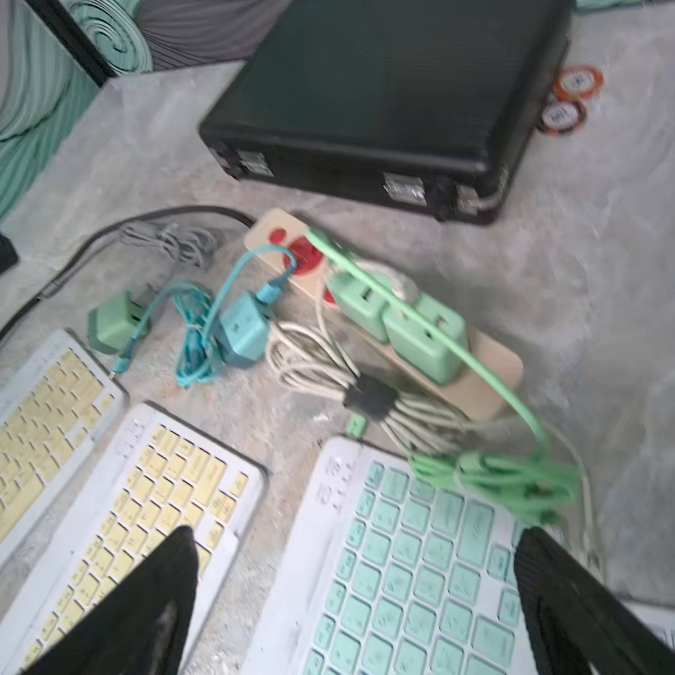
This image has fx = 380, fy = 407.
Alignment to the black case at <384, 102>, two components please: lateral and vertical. Right by 2.4 cm, up by 10.7 cm.
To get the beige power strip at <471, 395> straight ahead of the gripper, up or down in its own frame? Down.
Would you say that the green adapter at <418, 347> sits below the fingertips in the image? No.
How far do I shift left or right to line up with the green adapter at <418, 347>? Right by 3.3 cm.
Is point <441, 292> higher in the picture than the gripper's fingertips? Yes.
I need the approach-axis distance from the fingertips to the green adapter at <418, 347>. Approximately 10.9 cm.
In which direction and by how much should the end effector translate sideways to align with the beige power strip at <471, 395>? Right by 6.9 cm.
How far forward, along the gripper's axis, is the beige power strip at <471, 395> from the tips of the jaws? Approximately 12.2 cm.
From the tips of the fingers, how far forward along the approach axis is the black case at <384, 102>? Approximately 28.9 cm.
